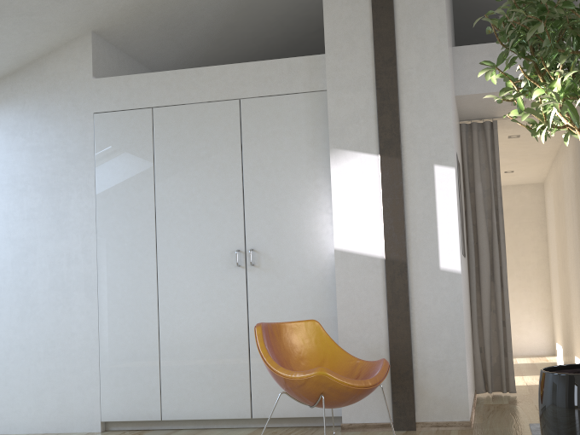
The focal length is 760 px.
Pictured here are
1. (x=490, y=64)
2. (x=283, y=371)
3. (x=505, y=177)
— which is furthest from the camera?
(x=505, y=177)

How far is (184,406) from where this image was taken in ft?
17.0

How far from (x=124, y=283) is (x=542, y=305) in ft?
20.8

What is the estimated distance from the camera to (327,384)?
3.90 metres

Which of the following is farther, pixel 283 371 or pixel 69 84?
pixel 69 84

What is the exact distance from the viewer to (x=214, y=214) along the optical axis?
5260mm

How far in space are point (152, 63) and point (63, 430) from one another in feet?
9.85

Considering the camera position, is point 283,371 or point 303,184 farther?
point 303,184

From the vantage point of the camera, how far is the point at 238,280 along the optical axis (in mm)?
5170

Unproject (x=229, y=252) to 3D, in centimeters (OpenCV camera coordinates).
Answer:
(-41, 24, 521)

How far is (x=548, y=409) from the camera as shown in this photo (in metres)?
2.33

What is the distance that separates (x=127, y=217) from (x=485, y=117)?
3.00 m

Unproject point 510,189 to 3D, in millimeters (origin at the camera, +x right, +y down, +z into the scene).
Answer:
(2983, -378, 10068)

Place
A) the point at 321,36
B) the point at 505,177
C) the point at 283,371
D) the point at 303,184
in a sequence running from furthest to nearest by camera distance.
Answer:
the point at 505,177 → the point at 321,36 → the point at 303,184 → the point at 283,371

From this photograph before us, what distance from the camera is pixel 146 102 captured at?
5480 millimetres

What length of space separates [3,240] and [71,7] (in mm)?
1726

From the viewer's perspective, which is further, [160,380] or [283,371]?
[160,380]

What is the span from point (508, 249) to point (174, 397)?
6121 mm

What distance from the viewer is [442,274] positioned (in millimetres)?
4668

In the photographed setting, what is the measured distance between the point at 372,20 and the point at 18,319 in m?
3.24

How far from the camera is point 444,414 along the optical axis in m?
4.57

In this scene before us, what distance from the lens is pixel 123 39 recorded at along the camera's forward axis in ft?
19.5

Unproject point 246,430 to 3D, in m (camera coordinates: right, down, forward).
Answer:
(-0.29, 1.41, 5.01)
